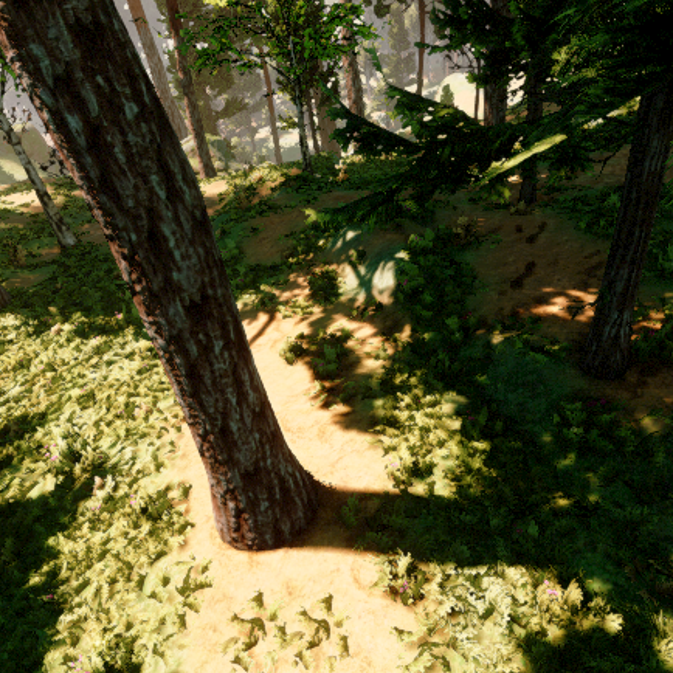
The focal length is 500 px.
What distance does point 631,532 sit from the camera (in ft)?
18.0

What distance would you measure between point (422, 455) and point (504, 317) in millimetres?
3177

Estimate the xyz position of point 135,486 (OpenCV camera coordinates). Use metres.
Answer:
(-3.17, 2.36, 7.42)

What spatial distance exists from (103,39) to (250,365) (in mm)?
3018

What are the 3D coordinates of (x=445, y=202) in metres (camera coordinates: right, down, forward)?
(2.97, -3.71, 14.46)

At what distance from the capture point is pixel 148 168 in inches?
150

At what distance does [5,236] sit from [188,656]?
2091 cm

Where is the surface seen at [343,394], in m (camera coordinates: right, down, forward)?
(0.08, 0.98, 8.20)

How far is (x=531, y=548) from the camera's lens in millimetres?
5388

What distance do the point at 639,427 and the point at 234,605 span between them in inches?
207

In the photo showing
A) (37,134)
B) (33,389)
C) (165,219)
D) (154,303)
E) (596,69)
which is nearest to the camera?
(596,69)

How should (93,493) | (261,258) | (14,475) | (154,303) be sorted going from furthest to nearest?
(261,258), (14,475), (93,493), (154,303)

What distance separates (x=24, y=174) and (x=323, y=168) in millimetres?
51802

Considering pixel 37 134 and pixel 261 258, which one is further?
pixel 37 134

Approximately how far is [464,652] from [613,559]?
1.89 metres

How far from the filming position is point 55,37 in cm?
327

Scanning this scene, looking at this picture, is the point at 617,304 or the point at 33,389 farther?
the point at 33,389

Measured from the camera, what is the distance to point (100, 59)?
11.3 feet

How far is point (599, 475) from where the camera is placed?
5.99 meters

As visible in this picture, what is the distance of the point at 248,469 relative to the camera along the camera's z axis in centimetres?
545

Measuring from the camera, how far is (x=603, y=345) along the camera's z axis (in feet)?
21.9

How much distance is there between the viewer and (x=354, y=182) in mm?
19044

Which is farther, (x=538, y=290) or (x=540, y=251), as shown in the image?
(x=540, y=251)
